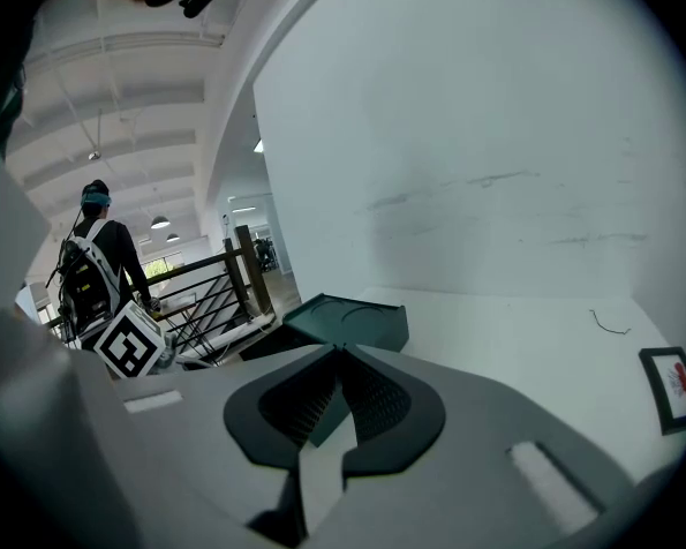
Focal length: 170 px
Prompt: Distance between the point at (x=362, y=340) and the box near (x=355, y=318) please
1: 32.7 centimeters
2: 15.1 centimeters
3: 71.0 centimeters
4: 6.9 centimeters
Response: 4

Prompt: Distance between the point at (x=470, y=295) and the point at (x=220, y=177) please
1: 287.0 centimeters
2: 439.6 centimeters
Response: 1

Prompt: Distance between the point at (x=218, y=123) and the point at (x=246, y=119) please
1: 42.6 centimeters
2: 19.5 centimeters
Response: 1

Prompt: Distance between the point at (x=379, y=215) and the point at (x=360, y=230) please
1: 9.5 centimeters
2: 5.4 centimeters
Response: 1

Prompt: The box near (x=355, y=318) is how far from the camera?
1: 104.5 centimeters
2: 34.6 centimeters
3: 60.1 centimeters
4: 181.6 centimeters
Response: 2

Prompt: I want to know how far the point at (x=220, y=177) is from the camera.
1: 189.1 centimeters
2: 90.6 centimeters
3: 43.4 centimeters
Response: 1

